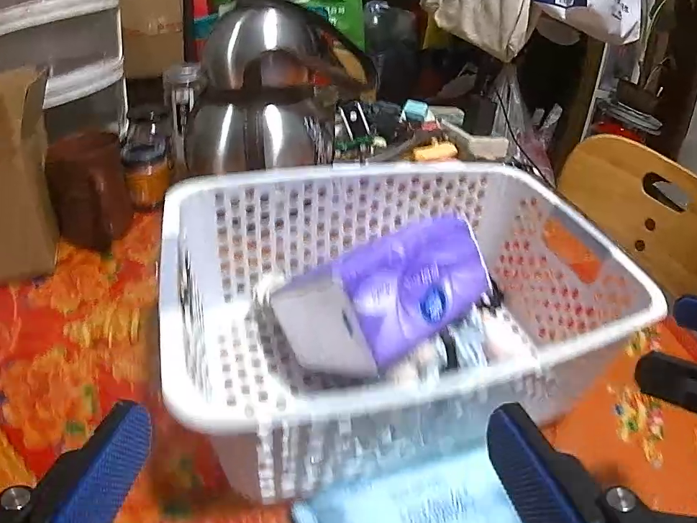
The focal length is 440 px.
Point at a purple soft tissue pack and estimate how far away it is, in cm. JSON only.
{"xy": [360, 311], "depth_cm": 24.3}
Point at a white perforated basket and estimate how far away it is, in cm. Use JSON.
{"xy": [288, 431], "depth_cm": 17.2}
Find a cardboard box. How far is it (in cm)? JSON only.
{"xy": [152, 9], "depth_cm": 74.8}
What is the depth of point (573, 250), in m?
0.32
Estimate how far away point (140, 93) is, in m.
0.86
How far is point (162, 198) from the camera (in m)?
0.52
